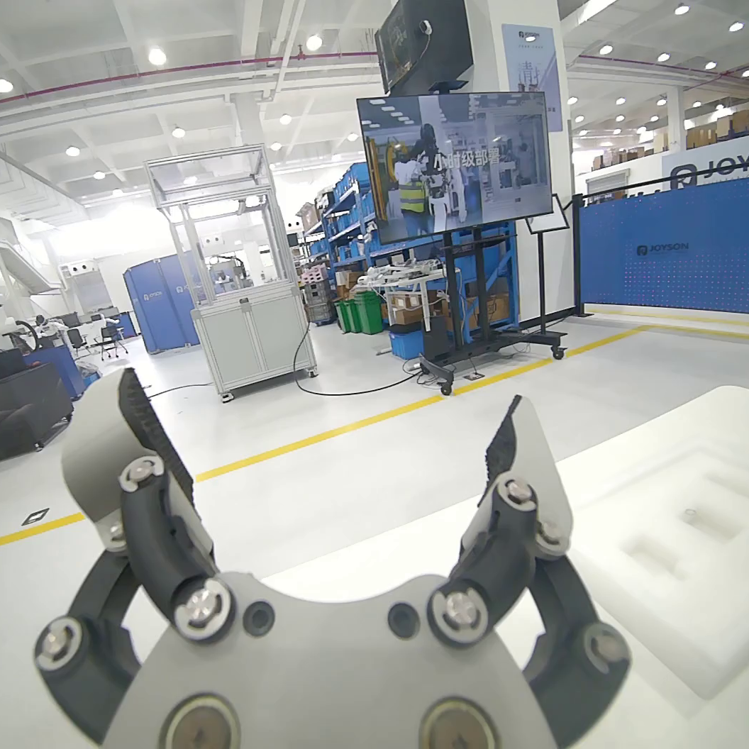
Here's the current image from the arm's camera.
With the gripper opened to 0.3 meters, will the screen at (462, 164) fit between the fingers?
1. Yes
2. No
2
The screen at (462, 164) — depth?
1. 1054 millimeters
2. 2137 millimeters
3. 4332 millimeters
2
